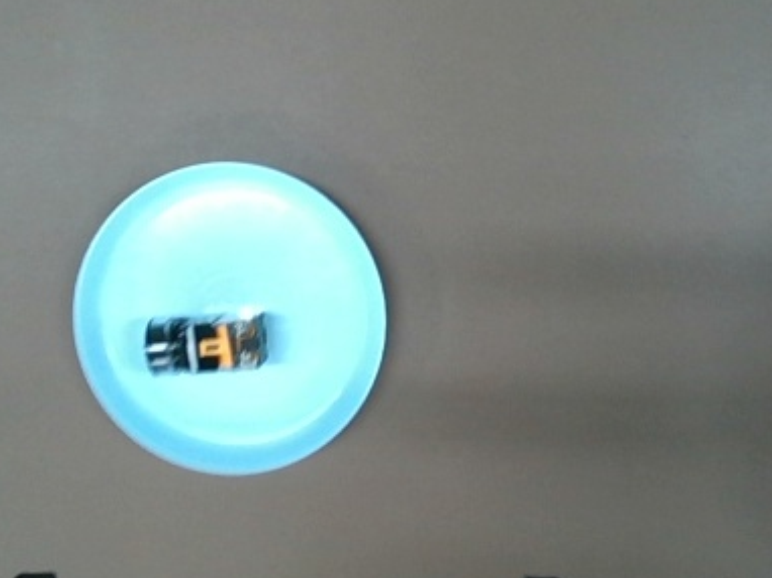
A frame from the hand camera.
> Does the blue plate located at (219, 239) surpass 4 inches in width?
Yes
